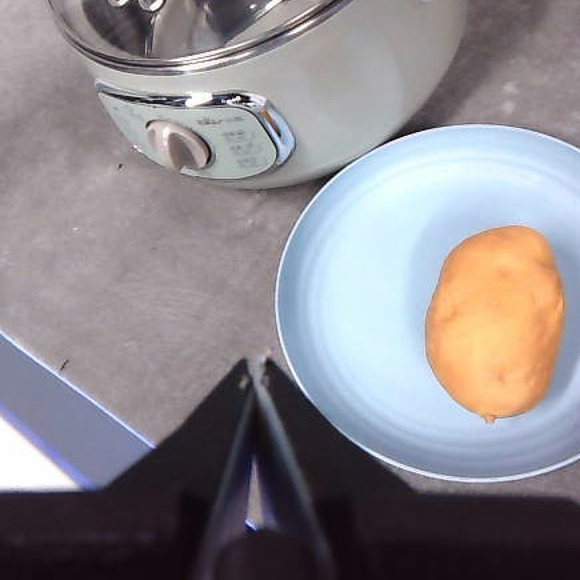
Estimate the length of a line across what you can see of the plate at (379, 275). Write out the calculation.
Real span ≈ 19.8 cm
Edge pixels: (473, 124), (473, 482)
Span in the image = 482 − 124 = 358 px
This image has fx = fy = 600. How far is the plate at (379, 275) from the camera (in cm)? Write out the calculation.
Distance = focal length × real span / span in the image = 600 × 19.8 / 358 = 33.2 cm
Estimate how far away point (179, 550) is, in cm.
5.4
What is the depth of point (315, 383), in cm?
34.0
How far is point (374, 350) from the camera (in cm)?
34.4
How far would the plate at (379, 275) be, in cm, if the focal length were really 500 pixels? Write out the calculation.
Distance = focal length × real span / span in the image = 500 × 19.8 / 358 = 27.7 cm
